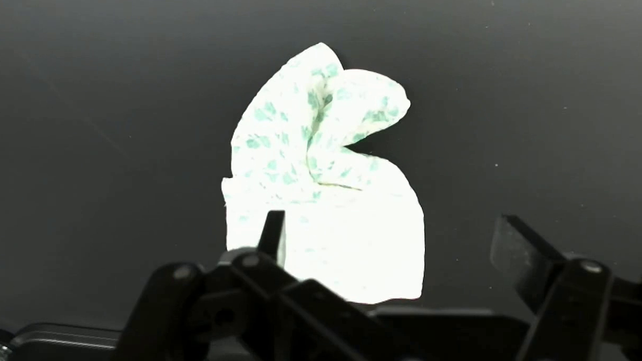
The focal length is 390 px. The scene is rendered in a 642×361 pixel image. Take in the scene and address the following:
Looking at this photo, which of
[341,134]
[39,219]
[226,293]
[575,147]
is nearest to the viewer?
[226,293]

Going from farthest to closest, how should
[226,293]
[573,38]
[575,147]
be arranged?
1. [575,147]
2. [573,38]
3. [226,293]

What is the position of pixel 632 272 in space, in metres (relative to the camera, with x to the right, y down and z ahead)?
(0.343, 0.102, 0.428)

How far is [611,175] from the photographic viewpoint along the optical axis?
37.8cm

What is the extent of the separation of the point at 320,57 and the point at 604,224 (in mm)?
340

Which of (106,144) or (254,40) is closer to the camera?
(254,40)

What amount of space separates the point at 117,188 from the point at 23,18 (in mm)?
174

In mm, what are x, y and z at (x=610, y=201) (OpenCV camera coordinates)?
(291, 21, 390)

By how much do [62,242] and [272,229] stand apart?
0.43 m

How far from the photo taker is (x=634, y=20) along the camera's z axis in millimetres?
317

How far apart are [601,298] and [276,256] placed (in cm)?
8.9

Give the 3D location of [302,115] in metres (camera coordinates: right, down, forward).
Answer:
(-0.015, -0.054, 0.319)

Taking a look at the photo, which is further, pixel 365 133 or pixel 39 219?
pixel 39 219

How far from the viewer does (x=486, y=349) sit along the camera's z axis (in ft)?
0.28

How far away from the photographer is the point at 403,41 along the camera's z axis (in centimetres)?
33.3

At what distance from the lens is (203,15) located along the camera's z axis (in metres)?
0.33

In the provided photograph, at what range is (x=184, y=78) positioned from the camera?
0.36 m

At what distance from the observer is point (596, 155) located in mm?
370

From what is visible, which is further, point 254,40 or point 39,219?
point 39,219

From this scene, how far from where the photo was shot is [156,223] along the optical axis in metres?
0.43

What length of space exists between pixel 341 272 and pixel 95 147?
11.47 inches

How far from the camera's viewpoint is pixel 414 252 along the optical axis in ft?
1.38

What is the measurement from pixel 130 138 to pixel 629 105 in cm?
46.7
